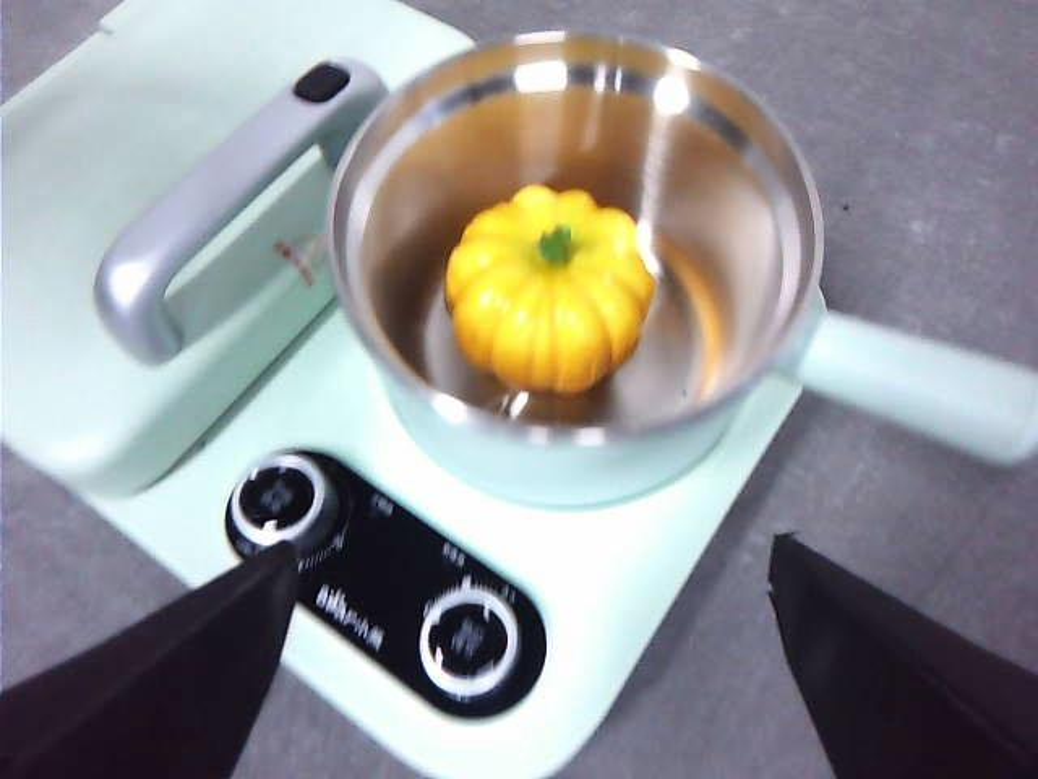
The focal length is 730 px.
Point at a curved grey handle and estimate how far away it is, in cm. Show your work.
Location: (211, 210)
Edge pixels: (113, 335), (344, 60)
Apparent size = √((344 - 113)² + (335 - 60)²) = 359 px
Physical size ≈ 13.1 cm
Distance from the camera = focal length × physical size / apparent size = 730 × 13.1 / 359 = 26.6 cm
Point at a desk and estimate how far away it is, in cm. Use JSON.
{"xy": [941, 161], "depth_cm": 42.2}
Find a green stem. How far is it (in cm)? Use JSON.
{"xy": [557, 245], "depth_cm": 26.0}
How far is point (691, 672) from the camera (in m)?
0.311
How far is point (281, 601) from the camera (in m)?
0.116
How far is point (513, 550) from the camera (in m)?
0.276
